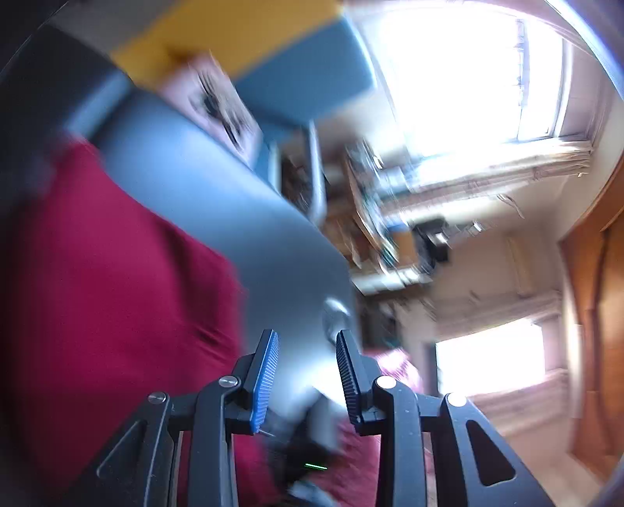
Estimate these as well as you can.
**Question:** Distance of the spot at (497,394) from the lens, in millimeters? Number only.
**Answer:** 2177

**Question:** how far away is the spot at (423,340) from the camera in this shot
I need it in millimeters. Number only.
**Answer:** 2911

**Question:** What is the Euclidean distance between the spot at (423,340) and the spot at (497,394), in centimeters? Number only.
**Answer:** 143.8

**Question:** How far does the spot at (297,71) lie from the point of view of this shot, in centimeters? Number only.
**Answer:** 63.3

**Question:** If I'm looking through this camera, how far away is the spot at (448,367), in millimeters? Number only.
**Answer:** 2709

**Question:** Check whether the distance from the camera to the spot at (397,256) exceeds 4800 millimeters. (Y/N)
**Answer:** N

